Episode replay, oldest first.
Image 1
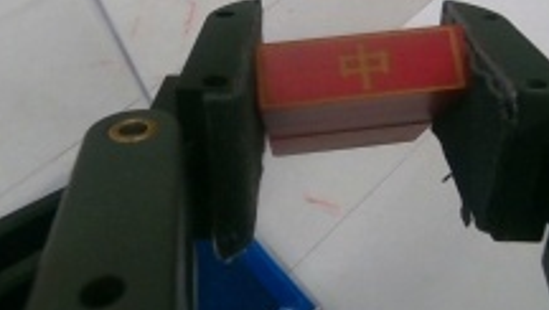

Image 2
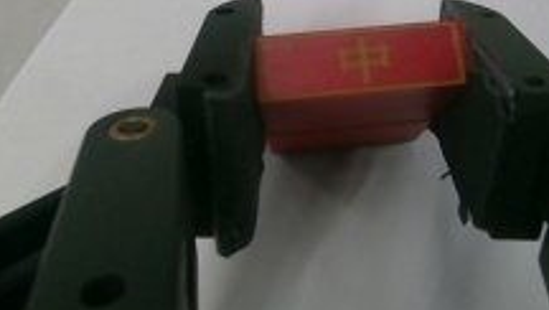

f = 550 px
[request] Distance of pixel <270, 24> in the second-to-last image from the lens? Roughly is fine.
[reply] 10 in.
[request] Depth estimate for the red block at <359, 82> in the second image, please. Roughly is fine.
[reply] 3 in.
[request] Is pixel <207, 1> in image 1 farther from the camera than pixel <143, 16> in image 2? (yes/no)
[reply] Yes.
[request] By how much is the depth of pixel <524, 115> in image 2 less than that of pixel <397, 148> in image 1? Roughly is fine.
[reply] 6 in.
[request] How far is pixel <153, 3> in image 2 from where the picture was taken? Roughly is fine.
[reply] 5 in.
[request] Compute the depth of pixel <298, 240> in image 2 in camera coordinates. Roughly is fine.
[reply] 5 in.
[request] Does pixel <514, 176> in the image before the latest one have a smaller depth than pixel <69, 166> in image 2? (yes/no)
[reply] Yes.
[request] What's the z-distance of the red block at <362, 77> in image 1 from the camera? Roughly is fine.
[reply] 4 in.
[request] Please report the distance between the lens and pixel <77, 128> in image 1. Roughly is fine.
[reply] 9 in.
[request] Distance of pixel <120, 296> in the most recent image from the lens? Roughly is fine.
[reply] 2 in.
